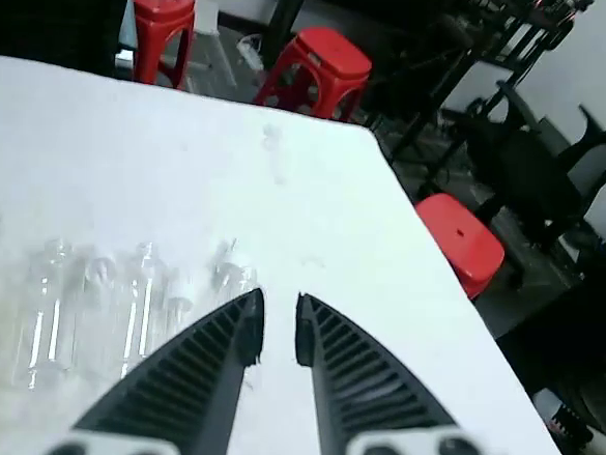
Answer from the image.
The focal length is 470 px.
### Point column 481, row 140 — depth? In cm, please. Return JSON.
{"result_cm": 168.4}

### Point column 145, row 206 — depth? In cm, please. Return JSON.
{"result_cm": 44.1}

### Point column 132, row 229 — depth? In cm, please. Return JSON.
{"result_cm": 41.9}

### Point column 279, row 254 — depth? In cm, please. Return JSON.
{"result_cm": 47.1}

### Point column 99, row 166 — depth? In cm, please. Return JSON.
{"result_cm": 45.0}

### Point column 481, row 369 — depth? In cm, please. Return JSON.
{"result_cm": 48.3}

